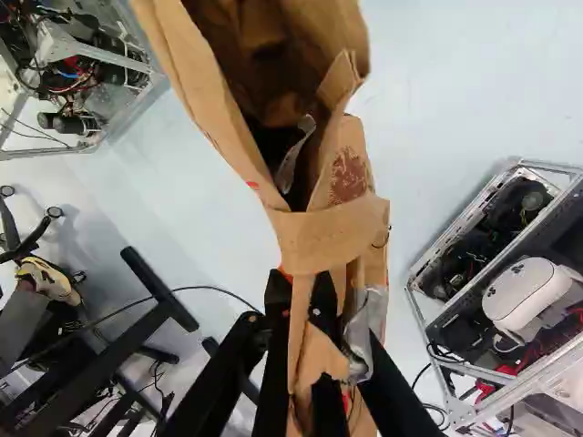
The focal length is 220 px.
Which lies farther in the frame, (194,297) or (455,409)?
(194,297)

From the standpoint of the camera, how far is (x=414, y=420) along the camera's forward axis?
7.8 cm

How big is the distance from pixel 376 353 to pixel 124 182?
50.38 inches

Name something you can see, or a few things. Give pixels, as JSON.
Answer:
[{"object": "bag", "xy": [330, 233]}]

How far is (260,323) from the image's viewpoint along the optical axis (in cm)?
12.5

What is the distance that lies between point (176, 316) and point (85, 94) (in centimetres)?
108.2

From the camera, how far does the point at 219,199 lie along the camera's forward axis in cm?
94.8

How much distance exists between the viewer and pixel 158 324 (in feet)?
3.525

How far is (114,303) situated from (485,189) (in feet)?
6.532

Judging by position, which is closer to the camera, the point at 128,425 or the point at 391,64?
the point at 391,64

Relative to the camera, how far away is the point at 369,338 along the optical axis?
0.112 m

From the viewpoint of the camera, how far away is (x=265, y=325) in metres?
0.125

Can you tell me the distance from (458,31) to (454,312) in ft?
2.604

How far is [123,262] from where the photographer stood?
3.964 feet

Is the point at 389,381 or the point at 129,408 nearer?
the point at 389,381

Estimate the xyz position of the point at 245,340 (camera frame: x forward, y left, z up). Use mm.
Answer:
(112, 28, -59)

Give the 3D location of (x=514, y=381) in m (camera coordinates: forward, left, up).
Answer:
(0.361, -0.372, -0.269)

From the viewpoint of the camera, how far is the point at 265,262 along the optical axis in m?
1.015
